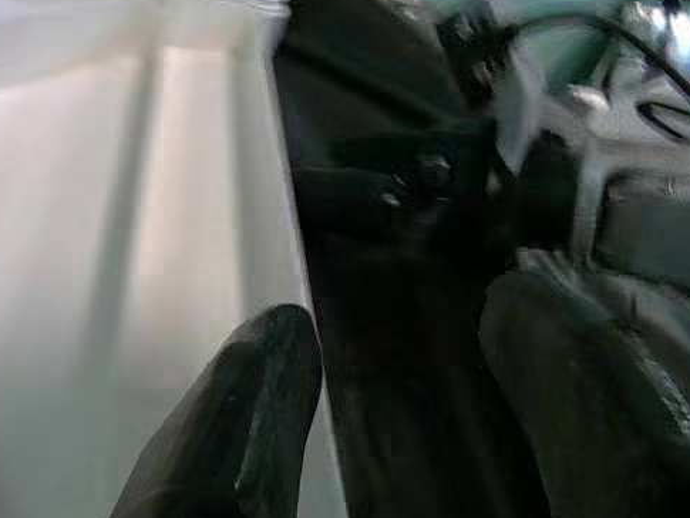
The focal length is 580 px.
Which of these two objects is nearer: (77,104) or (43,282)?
(43,282)

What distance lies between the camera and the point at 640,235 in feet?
0.73

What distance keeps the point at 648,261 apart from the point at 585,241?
0.03 meters

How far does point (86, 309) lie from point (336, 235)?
0.12m

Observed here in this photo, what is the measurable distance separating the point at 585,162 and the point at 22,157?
0.21 m

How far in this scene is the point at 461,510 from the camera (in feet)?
0.56

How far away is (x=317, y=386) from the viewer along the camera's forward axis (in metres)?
0.10

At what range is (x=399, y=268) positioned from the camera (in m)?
0.25

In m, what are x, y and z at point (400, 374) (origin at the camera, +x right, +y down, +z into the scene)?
(0.020, 0.040, 0.203)

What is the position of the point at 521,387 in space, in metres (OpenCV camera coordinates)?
(0.027, 0.020, 0.089)

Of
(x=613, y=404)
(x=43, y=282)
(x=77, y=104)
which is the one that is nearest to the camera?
(x=613, y=404)

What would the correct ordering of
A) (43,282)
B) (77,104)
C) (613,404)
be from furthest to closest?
(77,104) → (43,282) → (613,404)

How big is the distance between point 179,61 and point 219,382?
23.2 centimetres

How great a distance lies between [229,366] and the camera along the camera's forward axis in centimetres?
7.4

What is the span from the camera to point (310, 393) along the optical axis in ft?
0.29

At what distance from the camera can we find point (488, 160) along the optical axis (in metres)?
0.24

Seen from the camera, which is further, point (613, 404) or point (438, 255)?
point (438, 255)

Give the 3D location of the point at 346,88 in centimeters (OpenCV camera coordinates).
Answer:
(0.1, -11.0, 37.2)

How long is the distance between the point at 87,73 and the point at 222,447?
0.22 metres

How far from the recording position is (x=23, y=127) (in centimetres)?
19.5

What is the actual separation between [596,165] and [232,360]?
0.661 ft

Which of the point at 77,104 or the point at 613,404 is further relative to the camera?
the point at 77,104

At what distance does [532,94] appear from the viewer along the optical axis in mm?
229
